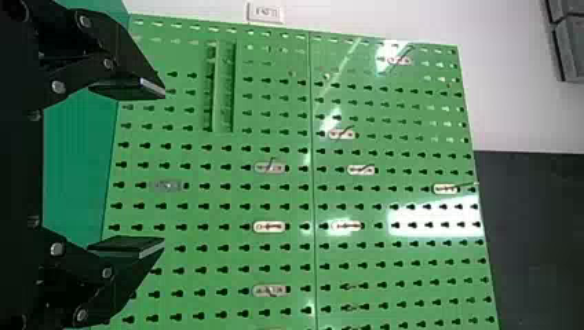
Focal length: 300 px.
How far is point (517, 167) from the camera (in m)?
1.065
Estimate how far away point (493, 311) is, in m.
0.872
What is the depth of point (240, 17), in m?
1.073
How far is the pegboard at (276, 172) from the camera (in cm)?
90.2
